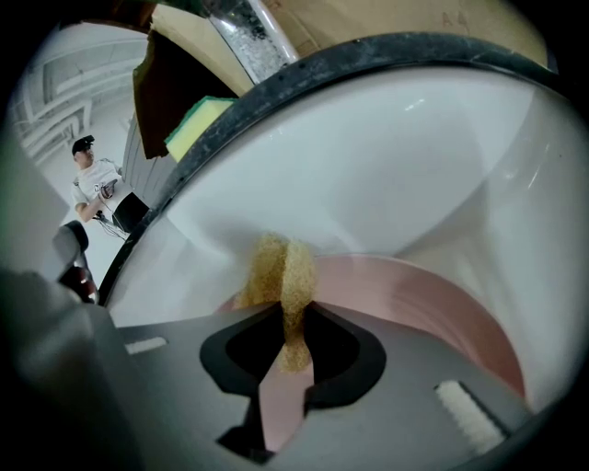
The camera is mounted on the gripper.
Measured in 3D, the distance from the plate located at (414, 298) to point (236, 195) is 15.9 cm.
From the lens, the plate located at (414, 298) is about 7.8 cm away.
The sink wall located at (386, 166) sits 6.6 cm from the camera.
